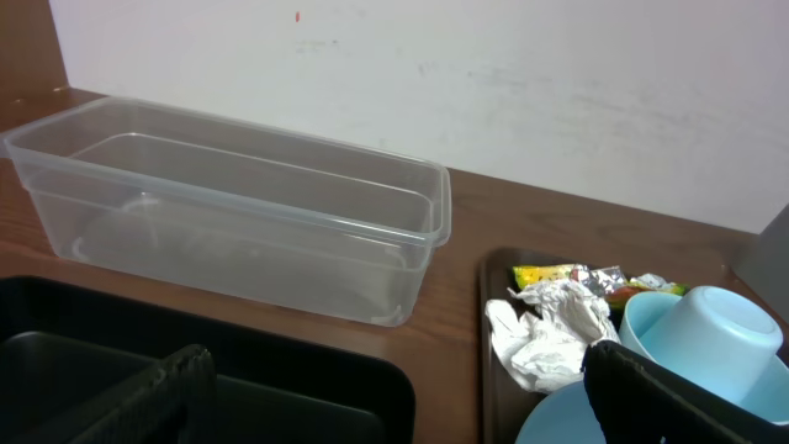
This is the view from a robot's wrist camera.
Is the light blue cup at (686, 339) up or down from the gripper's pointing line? Down.
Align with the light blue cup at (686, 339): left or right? Right.
